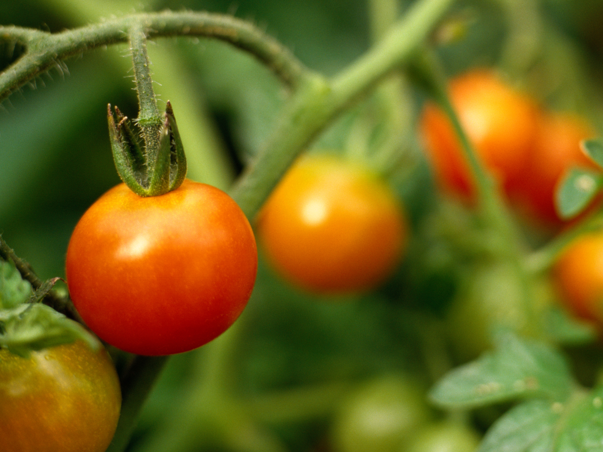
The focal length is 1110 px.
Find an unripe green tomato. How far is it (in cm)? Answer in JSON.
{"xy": [490, 308], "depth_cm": 23.7}
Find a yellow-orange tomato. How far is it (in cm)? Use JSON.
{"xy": [332, 227], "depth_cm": 21.7}
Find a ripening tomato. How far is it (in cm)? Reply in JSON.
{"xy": [161, 267], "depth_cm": 15.1}
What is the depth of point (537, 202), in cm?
27.4
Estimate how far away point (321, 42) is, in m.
0.31
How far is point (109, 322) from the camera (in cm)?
15.1
